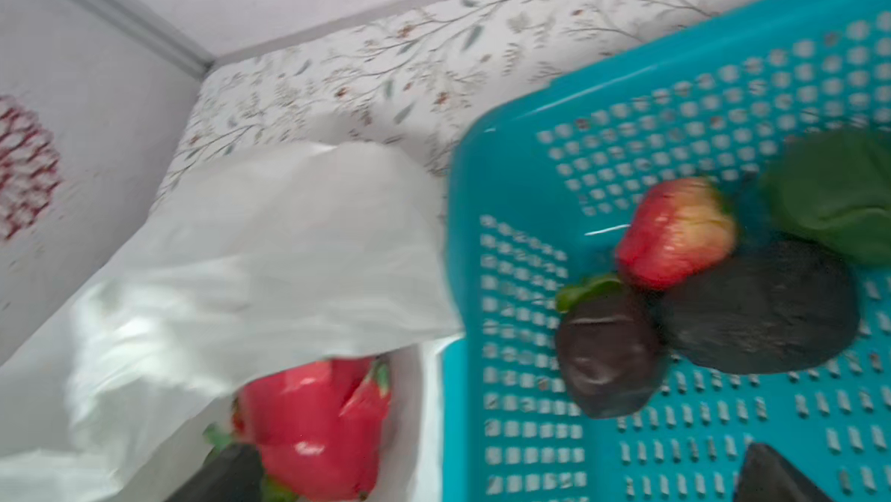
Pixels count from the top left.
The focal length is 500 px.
Taking error as where the robot ended minus where it should be, in image x increasing rightward: if it should be at the red-pink dragon fruit near <318, 432> but ended at the small dark fruit near <606, 357>, is the error negative or positive?
Answer:
positive
If the photo were flipped upside down, which of the red-pink dragon fruit near <318, 432> or the dark brown avocado would end up nearer the bottom edge?
Answer:
the dark brown avocado
If the left and right halves of the photo were swapped, would the red fruit near <673, 230> end up in the right half?
Answer:
no
For a person standing where the camera is and facing the same way, which hand, right or left, is farther from the dark brown avocado?
Answer:
left
Which of the green fruit near <871, 196> or the red-pink dragon fruit near <318, 432> leaves more empty space between itself and the top of the image?
Answer:
the red-pink dragon fruit
Taking x as the pixel column, increasing rightward, which object would argmin over x return: the small dark fruit near <606, 357> or the dark brown avocado?
Answer:
the small dark fruit
